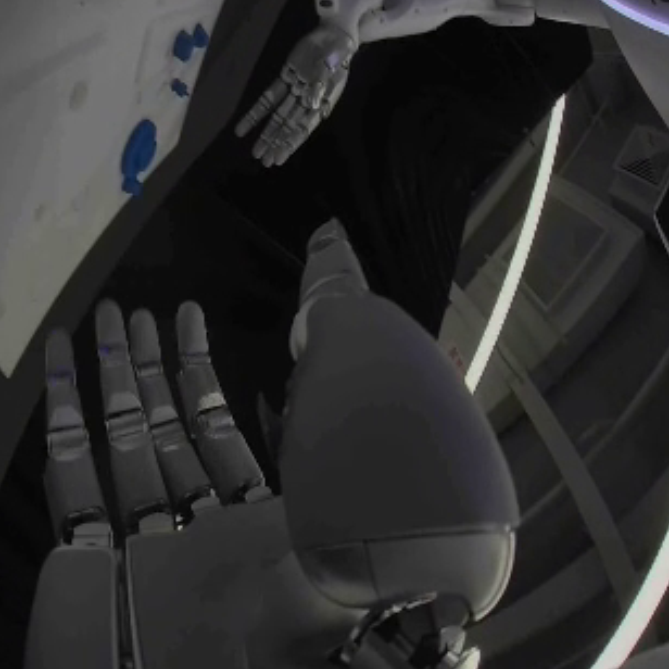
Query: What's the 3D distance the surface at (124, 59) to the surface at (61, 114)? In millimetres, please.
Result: 78 mm
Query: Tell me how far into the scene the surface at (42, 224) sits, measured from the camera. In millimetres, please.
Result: 147 mm
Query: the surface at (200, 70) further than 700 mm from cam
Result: no
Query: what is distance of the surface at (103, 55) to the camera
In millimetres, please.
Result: 121 mm
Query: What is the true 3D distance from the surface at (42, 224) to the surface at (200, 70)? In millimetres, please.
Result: 304 mm
